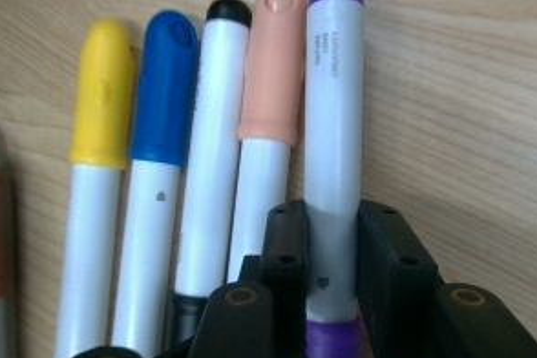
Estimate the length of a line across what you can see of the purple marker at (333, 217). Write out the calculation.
Real size ≈ 1.1 cm
Edge pixels: (308, 216), (356, 218)
Size in the image = √((356 - 308)² + (218 - 216)²) = 48 px
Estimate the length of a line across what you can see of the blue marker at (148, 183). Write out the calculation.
Real size ≈ 1.4 cm
Edge pixels: (130, 181), (177, 187)
Size in the image = √((177 - 130)² + (187 - 181)²) = 47 px
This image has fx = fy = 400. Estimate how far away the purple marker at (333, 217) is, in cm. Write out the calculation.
Distance from the camera = focal length · real size / size in the image = 400 · 1.1 / 48 = 9.2 cm
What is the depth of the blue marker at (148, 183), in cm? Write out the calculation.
Distance from the camera = focal length · real size / size in the image = 400 · 1.4 / 47 = 11.9 cm
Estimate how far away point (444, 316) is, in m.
0.067
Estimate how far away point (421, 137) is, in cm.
11.8
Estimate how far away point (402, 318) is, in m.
0.075
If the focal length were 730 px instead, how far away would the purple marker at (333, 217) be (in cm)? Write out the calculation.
Distance from the camera = focal length · real size / size in the image = 730 · 1.1 / 48 = 16.7 cm
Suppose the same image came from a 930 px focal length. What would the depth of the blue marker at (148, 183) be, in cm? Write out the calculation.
Distance from the camera = focal length · real size / size in the image = 930 · 1.4 / 47 = 27.7 cm
